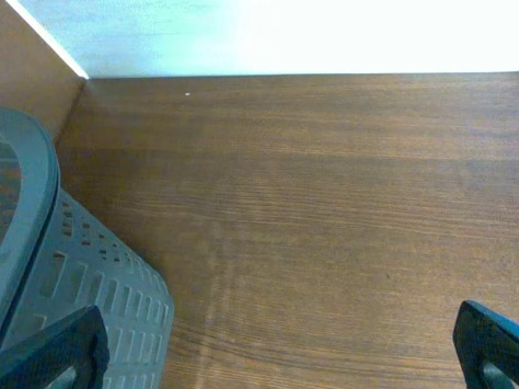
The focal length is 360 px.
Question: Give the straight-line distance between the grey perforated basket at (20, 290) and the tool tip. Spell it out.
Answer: fourteen centimetres

